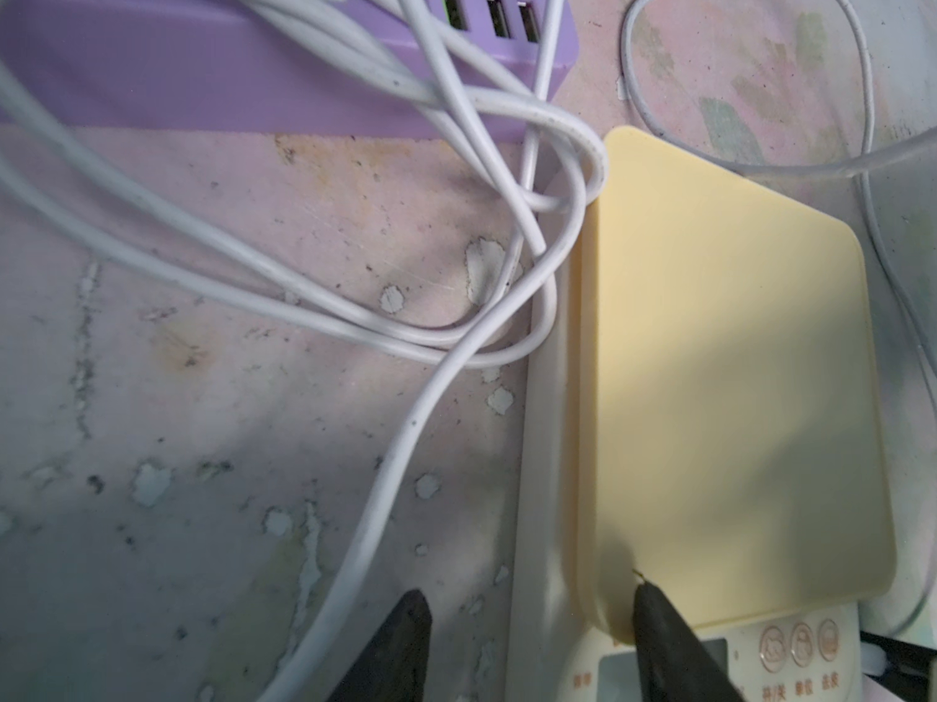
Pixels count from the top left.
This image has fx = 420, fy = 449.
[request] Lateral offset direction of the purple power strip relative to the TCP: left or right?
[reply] Left
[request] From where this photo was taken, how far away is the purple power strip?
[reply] 7.7 cm
